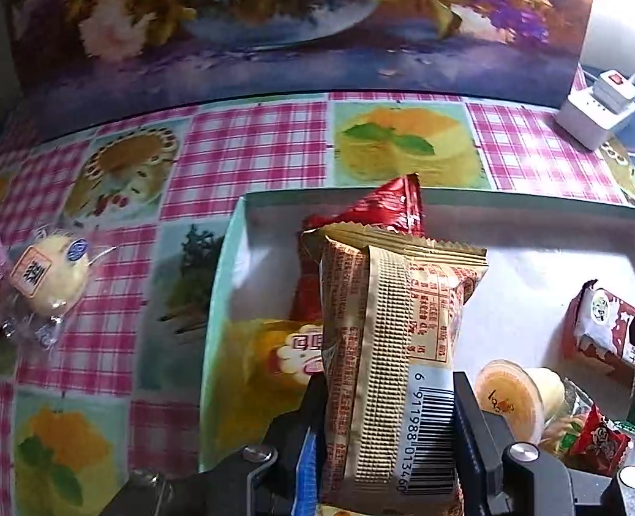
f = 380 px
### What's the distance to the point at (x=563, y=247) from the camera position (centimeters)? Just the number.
21.9

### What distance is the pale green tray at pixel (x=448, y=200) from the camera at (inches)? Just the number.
8.7

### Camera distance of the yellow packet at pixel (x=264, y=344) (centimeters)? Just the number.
16.5

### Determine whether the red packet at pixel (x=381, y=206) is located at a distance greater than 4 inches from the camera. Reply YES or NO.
YES

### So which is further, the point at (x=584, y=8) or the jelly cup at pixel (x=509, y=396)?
point at (x=584, y=8)

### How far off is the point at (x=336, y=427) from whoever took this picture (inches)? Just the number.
3.4

